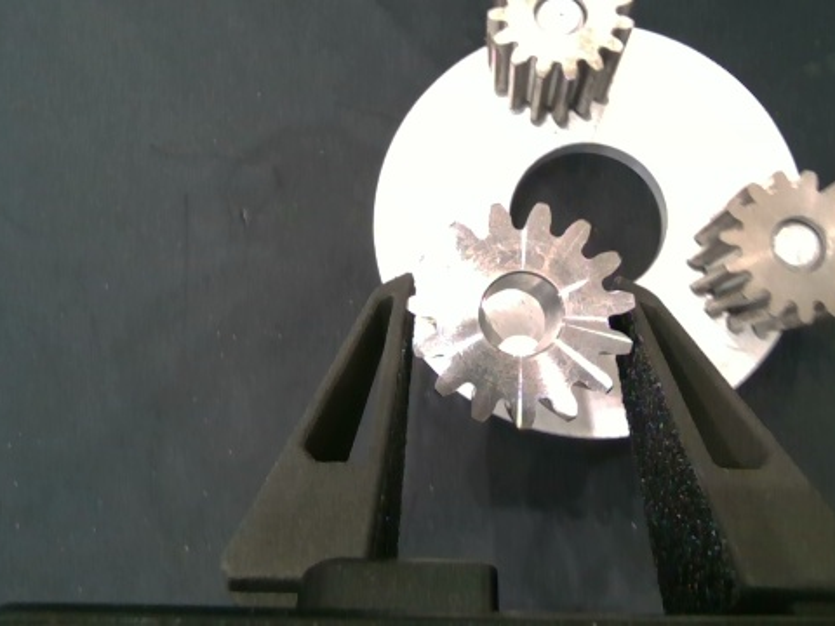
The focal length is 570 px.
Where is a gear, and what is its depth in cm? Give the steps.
Position in the image: (783, 242)
Edges: (769, 187), (800, 324)
Size in pixels = √((800 - 769)² + (324 - 187)²) = 140 px
True size ≈ 3.8 cm
Depth = focal length × true size / size in pixels = 570 × 3.8 / 140 = 15.5 cm
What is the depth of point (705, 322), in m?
0.175
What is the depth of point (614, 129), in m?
0.187
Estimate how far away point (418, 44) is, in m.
0.202
